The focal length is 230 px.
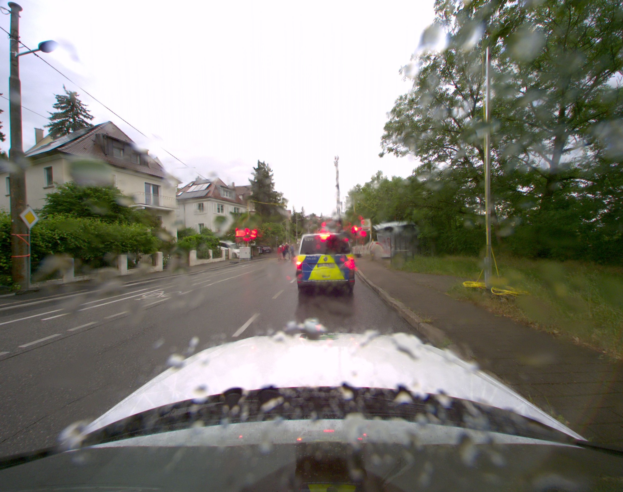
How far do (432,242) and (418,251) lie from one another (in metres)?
2.99

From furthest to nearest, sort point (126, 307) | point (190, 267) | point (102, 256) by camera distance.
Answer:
point (190, 267)
point (102, 256)
point (126, 307)

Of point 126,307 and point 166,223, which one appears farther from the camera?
point 166,223

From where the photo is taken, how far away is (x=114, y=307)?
584 cm

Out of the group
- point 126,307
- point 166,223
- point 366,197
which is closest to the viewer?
point 126,307

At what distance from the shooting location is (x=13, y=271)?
8.09 meters

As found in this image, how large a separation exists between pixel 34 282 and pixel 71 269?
1229mm

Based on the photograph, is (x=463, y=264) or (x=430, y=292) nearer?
(x=430, y=292)

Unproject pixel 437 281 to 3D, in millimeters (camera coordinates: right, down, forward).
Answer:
(4497, 1340, 8590)

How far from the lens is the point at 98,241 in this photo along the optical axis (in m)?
10.6

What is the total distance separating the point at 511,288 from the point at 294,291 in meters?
5.23

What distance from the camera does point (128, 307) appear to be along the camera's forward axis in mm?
5823

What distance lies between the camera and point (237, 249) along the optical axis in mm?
27101

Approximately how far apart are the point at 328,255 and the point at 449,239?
12352mm

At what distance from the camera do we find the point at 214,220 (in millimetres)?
34977

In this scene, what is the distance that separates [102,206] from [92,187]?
1708 mm

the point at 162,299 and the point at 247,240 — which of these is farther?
the point at 247,240

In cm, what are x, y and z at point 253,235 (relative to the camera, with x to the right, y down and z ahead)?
(-771, -117, 2881)

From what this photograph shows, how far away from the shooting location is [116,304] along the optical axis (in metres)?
6.20

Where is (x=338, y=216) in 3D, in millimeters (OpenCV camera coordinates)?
(5537, -6921, 57348)

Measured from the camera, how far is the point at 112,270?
1127cm

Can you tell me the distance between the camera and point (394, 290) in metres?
6.98

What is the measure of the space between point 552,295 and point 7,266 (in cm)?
1448
